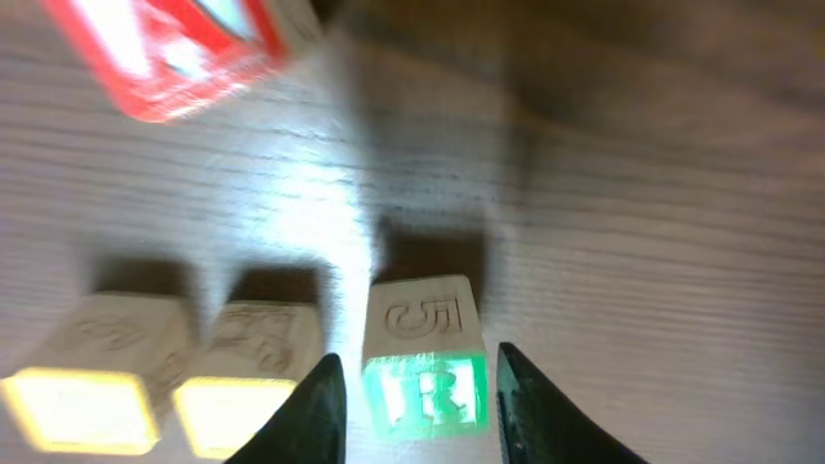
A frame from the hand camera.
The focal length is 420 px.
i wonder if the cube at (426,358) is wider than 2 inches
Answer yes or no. No
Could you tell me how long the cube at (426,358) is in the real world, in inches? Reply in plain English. The span of the cube at (426,358) along its longest direction is 1.6 inches.
